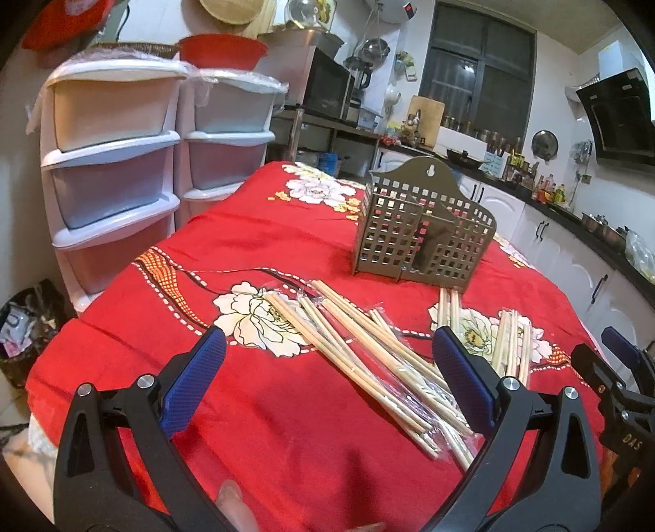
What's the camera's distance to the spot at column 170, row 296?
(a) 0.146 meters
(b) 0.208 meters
b
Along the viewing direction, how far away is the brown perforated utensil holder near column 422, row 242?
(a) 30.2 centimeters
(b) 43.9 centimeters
a
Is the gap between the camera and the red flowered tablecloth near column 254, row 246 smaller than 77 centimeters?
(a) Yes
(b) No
a
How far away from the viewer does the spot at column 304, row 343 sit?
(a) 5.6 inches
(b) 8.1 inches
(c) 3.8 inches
b
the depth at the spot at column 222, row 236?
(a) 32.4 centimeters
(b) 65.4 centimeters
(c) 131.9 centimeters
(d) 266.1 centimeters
a
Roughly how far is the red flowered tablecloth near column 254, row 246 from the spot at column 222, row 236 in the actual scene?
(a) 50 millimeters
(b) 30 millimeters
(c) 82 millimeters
a
